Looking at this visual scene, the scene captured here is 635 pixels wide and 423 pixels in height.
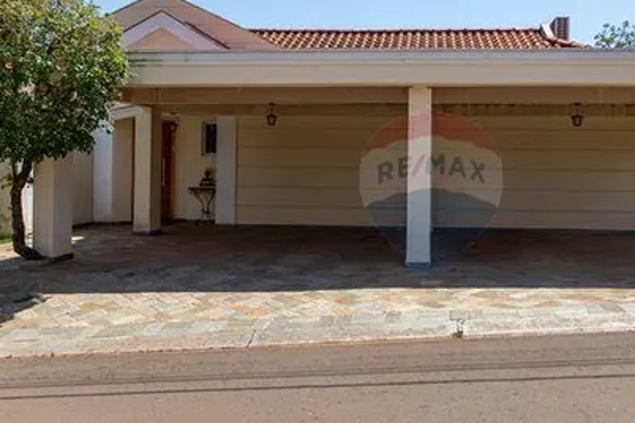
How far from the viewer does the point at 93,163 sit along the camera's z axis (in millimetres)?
17892

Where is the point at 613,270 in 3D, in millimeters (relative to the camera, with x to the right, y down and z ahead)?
(4161, 834, 9895)

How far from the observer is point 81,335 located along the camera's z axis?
7757 mm

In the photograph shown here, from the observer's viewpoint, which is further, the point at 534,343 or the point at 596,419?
the point at 534,343

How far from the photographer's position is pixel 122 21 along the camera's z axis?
1871 cm

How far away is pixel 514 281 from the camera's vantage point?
30.5 feet

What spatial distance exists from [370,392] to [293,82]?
19.6ft

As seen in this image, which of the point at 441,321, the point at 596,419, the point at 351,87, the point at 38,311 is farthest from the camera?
the point at 351,87

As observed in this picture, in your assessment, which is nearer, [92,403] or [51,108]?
[92,403]

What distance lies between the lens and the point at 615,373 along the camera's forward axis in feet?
17.2

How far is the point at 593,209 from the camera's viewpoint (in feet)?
49.1

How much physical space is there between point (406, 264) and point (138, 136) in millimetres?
7278

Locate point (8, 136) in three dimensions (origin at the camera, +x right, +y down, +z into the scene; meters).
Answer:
(-3.50, -0.87, 9.18)

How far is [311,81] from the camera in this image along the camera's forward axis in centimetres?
1026

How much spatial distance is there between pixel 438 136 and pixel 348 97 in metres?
4.65

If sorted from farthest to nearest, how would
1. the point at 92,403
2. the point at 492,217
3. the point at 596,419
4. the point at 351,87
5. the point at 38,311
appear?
the point at 492,217 → the point at 351,87 → the point at 38,311 → the point at 92,403 → the point at 596,419

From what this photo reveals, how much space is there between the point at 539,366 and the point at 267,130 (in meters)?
11.7

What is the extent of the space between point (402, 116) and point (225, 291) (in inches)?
277

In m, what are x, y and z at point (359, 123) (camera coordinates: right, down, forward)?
(0.95, -1.91, 16.09)

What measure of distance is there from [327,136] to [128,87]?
5645 millimetres

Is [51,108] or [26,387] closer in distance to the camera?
[26,387]

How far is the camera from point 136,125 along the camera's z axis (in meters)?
15.6

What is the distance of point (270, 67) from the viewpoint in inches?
407
